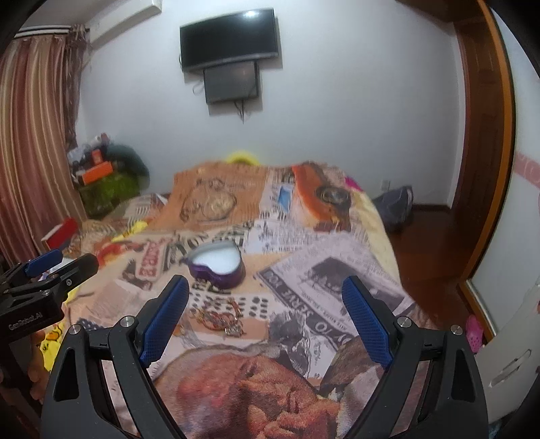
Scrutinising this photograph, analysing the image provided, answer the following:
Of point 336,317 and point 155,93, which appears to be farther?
point 155,93

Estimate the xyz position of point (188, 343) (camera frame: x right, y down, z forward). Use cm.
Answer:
(-9.4, 15.3, 22.1)

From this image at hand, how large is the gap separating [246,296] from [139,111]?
1.88 meters

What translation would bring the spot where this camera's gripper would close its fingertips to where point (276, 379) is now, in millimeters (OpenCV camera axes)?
(13, 123, 40)

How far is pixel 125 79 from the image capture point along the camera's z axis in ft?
4.07

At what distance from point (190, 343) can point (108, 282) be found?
0.25 m

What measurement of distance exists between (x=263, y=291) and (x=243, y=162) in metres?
1.42

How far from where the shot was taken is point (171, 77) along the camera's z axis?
1.26m

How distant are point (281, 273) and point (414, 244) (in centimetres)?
144.1

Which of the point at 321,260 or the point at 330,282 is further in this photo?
the point at 321,260

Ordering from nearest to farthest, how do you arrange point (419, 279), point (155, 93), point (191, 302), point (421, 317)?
point (421, 317)
point (191, 302)
point (419, 279)
point (155, 93)

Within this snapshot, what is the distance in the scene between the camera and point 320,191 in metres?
0.79

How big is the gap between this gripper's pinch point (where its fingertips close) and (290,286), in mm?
210

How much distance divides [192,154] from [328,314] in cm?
165.3

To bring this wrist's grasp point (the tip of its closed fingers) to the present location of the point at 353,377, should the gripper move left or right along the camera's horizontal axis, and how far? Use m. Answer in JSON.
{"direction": "right", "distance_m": 0.099}

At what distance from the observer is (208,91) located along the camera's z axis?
1.26 metres

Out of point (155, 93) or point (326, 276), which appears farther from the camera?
point (155, 93)

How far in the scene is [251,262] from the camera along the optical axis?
0.39m

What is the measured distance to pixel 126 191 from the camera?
155.7 centimetres

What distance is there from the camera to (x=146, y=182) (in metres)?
1.75

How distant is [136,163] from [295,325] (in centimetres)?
183.8

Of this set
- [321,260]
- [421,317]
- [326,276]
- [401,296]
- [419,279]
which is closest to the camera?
[421,317]

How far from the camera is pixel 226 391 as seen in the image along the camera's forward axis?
15.0 cm

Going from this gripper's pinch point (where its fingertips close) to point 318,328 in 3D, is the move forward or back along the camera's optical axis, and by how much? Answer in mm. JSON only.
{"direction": "forward", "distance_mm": 112}

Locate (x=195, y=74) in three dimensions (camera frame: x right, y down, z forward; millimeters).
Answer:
(-524, -1157, 1251)

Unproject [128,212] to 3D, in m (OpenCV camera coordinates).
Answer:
(-0.826, -0.071, 1.090)

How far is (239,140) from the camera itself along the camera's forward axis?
4.971 feet
